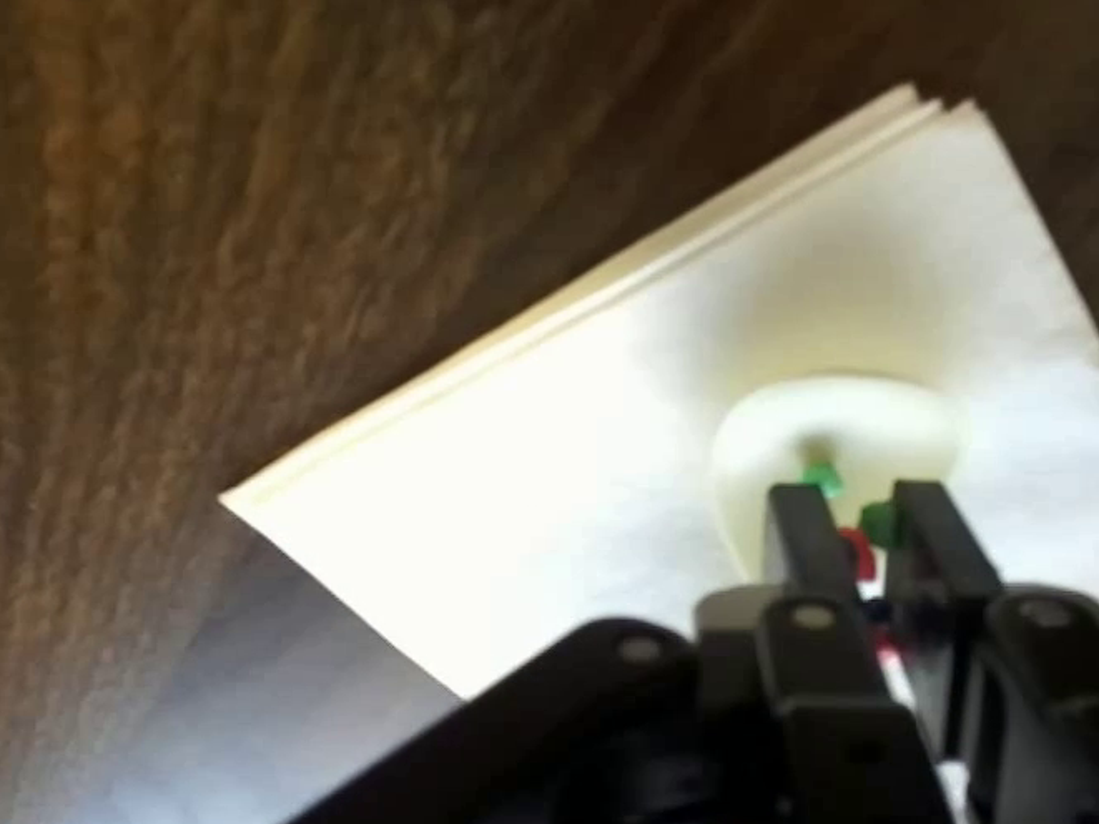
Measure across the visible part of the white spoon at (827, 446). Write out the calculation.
Real span ≈ 3.8 cm
Edges: (714, 506), (935, 390)
Apparent span = sqrt((935 - 714)^2 + (506 - 390)^2) = 250 px
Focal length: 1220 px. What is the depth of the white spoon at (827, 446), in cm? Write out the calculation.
Distance = focal length * real span / apparent span = 1220 * 3.8 / 250 = 18.5 cm
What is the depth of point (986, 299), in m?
0.167
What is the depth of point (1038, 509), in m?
0.195
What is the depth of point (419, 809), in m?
0.096
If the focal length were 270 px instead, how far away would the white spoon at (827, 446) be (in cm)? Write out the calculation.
Distance = focal length * real span / apparent span = 270 * 3.8 / 250 = 4.1 cm
